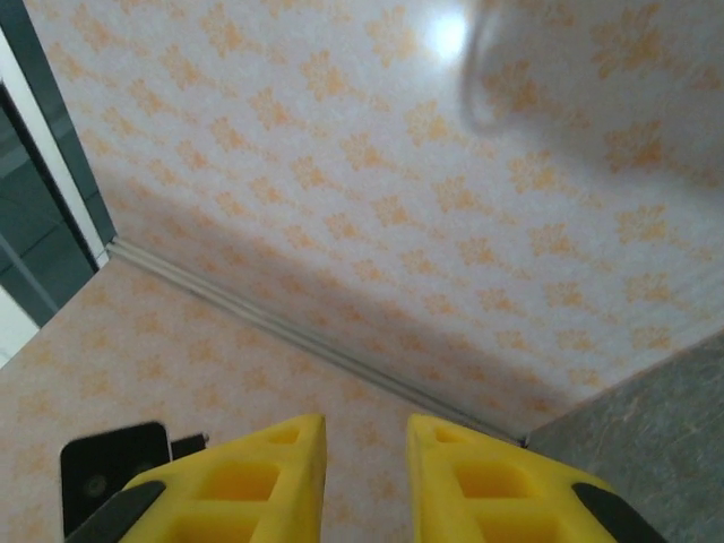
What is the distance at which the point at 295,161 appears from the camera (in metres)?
0.581

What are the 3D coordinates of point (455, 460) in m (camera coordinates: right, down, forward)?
(0.014, 0.031, 0.071)

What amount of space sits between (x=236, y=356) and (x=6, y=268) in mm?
2110

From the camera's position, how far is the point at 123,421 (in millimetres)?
778

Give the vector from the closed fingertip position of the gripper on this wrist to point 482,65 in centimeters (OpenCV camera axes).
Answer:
(10.5, -22.0, 30.7)

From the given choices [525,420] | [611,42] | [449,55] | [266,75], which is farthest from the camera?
[525,420]

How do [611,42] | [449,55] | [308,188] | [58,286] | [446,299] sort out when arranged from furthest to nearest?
[58,286], [446,299], [308,188], [449,55], [611,42]

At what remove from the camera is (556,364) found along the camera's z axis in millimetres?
681

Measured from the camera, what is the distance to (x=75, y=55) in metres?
0.594

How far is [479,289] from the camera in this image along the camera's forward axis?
0.625m

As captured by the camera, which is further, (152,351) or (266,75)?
(152,351)

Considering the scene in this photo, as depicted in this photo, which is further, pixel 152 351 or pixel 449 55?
pixel 152 351

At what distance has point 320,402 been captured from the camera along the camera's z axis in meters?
0.872

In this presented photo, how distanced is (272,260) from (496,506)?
0.746m

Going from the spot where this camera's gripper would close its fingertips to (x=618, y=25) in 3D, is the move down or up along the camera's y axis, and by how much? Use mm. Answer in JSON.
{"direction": "up", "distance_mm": 223}

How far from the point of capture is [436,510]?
2.37 inches

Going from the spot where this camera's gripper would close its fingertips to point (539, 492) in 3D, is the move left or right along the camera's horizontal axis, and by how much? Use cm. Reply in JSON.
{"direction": "right", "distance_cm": 2.4}

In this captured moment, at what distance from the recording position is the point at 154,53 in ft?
1.770

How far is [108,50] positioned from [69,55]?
8.4 centimetres

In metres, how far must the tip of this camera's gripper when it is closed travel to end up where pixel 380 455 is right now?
0.813

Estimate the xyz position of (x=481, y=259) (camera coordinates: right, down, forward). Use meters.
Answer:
(0.151, -0.011, 0.581)

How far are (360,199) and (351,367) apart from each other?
43.2cm

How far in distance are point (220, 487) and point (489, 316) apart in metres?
0.626

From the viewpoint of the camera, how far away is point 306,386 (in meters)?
0.883

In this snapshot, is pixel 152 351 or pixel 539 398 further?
pixel 152 351

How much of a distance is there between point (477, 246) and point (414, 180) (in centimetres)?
12.0

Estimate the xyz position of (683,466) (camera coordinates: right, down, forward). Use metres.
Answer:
(0.339, 0.212, 0.468)
